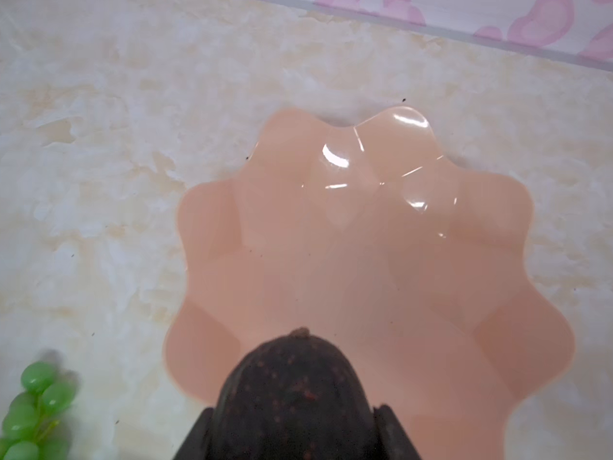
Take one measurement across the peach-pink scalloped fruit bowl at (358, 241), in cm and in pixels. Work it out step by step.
Physical span: about 25.1 cm
Opposite edges: (182, 201), (567, 366)
Apparent span = sqrt((567 - 182)^2 + (366 - 201)^2) = 419 px
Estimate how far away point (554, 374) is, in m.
0.19
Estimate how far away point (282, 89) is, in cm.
33.7
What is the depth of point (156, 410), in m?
0.24
